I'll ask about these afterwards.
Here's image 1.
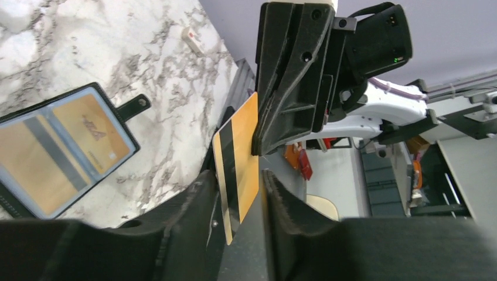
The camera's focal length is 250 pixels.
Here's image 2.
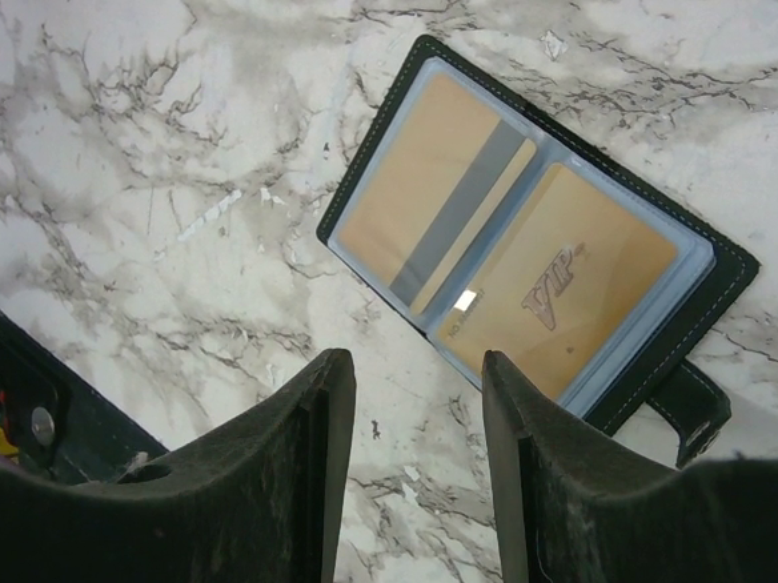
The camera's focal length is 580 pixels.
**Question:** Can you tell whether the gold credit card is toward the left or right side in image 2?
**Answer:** right

